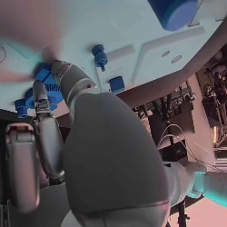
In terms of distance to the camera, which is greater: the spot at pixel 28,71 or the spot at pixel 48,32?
the spot at pixel 28,71
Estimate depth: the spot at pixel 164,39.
15.2 centimetres
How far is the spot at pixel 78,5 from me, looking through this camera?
6.1 centimetres
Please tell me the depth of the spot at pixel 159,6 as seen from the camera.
3.8 centimetres
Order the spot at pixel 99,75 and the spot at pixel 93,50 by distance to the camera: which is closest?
the spot at pixel 93,50
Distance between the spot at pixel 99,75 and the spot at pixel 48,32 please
10.2 centimetres
